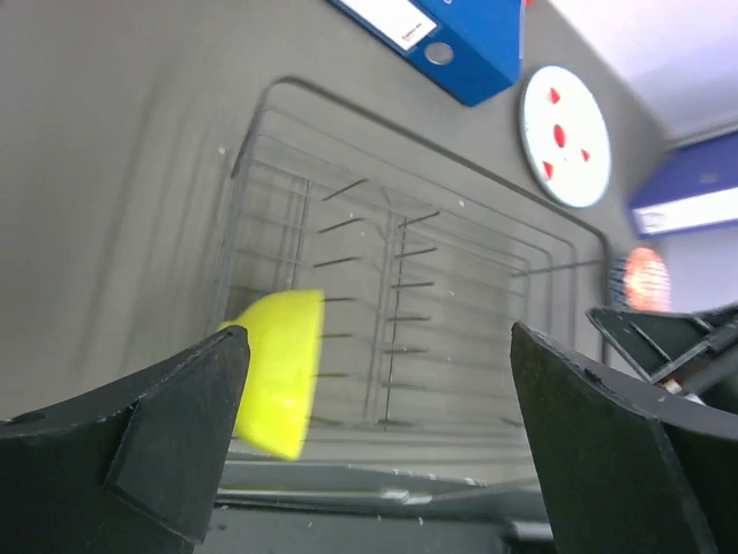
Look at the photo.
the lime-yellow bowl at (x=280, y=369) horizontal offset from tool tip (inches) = 2.1 left
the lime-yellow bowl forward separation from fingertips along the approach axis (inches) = 1.6
